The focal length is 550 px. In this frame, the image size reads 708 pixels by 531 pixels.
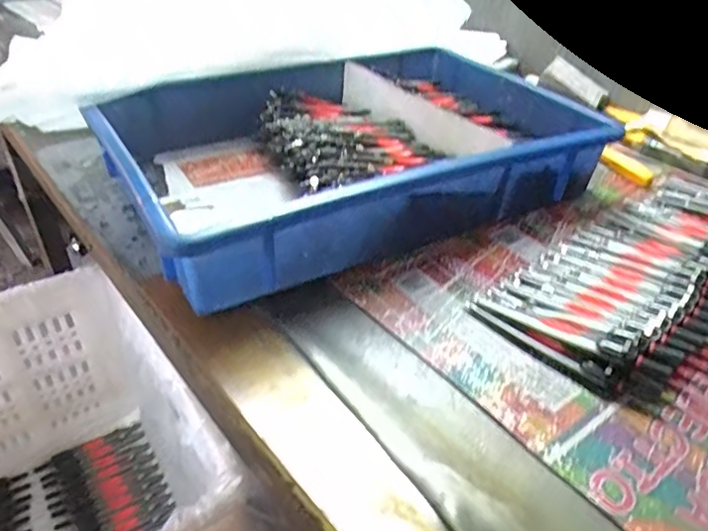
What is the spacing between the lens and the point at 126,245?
0.441m

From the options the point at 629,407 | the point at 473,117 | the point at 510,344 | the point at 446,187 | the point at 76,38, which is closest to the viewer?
the point at 629,407

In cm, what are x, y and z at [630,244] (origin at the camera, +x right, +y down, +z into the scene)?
(22.6, -1.7, 45.4)

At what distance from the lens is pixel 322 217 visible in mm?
380

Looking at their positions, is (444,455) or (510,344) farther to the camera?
(510,344)

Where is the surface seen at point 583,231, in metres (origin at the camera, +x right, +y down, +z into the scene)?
(0.199, -0.030, 0.480)

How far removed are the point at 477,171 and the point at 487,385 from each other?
18.1 cm

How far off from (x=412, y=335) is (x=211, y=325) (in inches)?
5.36

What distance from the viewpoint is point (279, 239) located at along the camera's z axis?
1.198ft

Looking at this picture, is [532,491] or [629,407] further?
[629,407]

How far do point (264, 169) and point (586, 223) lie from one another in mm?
305

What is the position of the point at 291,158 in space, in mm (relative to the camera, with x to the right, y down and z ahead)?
(-59, -101, 520)

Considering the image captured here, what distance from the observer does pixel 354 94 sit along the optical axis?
611mm

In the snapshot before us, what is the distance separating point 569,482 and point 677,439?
0.079 meters

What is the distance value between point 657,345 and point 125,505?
58.6 centimetres

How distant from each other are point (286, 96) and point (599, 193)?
33.5 centimetres

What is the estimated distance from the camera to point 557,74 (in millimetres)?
688

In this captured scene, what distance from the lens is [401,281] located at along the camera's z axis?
16.79 inches

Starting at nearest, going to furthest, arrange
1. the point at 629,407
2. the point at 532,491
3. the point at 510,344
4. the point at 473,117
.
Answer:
the point at 532,491, the point at 629,407, the point at 510,344, the point at 473,117

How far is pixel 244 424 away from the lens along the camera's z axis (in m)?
0.321

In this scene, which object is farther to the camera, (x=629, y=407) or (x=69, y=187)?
(x=69, y=187)

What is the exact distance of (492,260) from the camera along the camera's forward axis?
17.95 inches

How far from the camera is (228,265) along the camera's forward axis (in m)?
0.357
